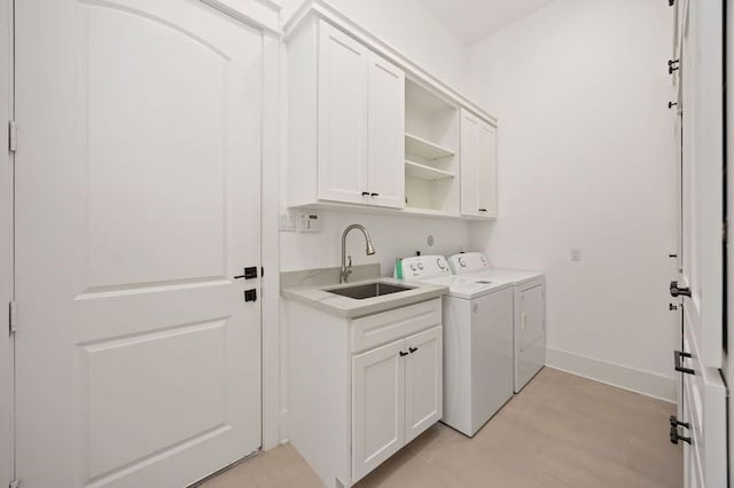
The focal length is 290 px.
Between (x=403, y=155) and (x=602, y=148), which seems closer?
(x=403, y=155)

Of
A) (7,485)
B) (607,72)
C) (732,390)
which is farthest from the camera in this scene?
(607,72)

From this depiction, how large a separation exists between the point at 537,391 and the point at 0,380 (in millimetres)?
2930

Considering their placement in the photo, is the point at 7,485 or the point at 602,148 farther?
the point at 602,148

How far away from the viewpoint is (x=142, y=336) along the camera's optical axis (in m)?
1.30

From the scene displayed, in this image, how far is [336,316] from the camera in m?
1.35

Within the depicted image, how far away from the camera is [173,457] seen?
137 cm

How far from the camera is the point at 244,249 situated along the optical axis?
159 cm

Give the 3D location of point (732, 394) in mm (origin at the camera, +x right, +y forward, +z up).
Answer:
(623, 501, -257)

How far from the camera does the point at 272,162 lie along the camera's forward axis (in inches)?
66.1

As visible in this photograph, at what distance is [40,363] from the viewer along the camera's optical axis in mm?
1097

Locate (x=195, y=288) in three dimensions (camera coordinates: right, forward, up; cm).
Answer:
(-84, 143, -22)

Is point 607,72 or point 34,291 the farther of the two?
point 607,72

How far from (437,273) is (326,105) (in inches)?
60.7

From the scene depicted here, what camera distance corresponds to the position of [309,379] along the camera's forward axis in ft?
5.07

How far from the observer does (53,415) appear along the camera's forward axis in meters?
1.12

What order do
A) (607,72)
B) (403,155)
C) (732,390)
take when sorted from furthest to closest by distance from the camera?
(607,72) → (403,155) → (732,390)

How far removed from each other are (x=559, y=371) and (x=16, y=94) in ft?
12.2

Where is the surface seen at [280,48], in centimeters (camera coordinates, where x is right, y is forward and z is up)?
(-50, 171, 114)

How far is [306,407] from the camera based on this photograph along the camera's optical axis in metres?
1.56

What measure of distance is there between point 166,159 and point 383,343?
1.33 metres

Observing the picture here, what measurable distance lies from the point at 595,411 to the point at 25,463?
2959 mm

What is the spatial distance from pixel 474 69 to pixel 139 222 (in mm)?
3469
